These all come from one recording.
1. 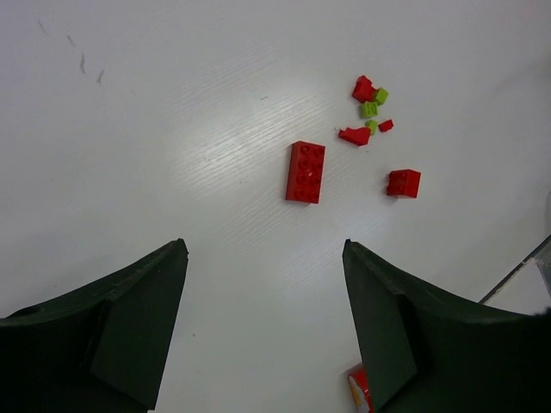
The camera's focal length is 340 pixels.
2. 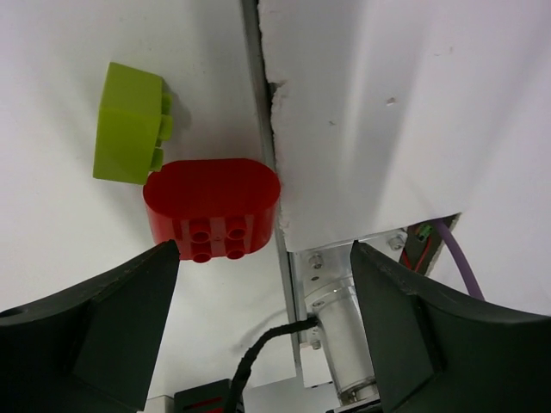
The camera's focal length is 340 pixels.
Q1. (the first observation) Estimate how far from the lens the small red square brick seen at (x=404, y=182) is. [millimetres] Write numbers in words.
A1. three hundred ninety-three millimetres

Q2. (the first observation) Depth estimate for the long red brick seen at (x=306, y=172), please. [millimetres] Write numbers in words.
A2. three hundred fifty-seven millimetres

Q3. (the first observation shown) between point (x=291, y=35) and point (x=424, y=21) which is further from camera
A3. point (x=424, y=21)

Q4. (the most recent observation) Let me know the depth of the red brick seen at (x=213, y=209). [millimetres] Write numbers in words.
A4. one hundred forty-eight millimetres

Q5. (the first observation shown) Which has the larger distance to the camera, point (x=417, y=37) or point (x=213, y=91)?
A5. point (x=417, y=37)

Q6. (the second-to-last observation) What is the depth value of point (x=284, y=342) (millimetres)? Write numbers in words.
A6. three hundred seventy-two millimetres

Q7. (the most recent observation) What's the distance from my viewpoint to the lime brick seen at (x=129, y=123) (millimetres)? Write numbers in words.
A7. one hundred thirteen millimetres

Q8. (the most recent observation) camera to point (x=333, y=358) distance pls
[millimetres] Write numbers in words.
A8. two hundred seventy-five millimetres

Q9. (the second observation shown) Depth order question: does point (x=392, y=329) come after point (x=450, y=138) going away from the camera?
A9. nope

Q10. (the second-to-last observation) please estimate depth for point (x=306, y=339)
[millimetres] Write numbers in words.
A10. three hundred eighty-two millimetres

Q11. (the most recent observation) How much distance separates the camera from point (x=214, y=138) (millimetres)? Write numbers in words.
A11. one hundred sixty-one millimetres

